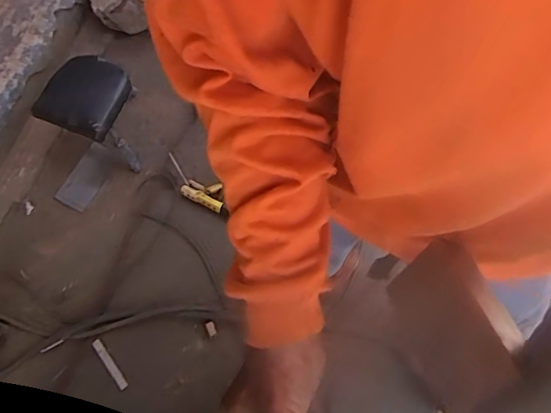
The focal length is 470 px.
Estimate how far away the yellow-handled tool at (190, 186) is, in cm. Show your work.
Edges: (169, 152), (226, 215)
Actual size parallel to the image plane ≈ 22.4 cm
Apparent size = √((226 - 169)² + (215 - 152)²) = 85 px
Depth = focal length · actual size / apparent size = 470 · 22.4 / 85 = 123.9 cm
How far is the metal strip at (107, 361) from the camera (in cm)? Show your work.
Edges: (94, 340), (125, 388)
Actual size parallel to the image plane ≈ 13.9 cm
Apparent size = √((125 - 94)² + (388 - 340)²) = 57 px
Depth = focal length · actual size / apparent size = 470 · 13.9 / 57 = 114.6 cm
